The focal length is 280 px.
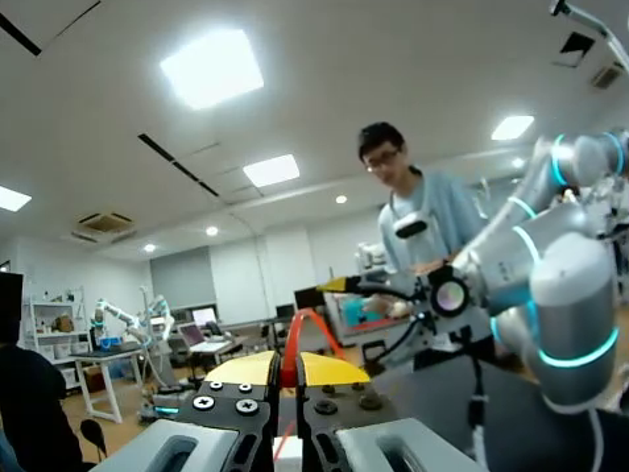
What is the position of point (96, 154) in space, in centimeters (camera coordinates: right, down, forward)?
(-201.0, -76.5, 194.5)

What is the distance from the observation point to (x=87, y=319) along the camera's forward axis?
351.8 centimetres

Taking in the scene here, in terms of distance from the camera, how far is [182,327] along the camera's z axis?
2.24 metres

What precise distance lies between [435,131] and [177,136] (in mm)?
2996

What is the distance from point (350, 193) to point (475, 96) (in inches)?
98.48

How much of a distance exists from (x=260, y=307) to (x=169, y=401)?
9.780ft

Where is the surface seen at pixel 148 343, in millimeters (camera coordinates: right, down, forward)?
(-1672, 1114, 2338)

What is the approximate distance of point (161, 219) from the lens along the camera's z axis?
3.89 m

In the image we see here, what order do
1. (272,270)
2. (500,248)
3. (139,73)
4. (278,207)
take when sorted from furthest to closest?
(272,270)
(278,207)
(139,73)
(500,248)

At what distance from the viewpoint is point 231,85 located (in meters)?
1.73

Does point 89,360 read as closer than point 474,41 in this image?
No

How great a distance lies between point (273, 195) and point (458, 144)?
9.576ft

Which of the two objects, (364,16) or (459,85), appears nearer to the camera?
(364,16)

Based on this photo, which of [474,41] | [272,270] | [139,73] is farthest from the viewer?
[272,270]

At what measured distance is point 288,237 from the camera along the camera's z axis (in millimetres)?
5107

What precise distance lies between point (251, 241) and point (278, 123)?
3.12m

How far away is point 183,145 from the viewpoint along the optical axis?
7.740ft

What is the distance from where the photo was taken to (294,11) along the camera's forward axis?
50.79 inches

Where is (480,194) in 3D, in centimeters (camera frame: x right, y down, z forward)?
(326.3, -79.3, 474.0)

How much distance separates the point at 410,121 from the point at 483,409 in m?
3.07

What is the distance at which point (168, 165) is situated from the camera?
2.59 metres

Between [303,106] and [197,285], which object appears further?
[197,285]

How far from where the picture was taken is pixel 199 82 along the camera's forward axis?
1602 millimetres
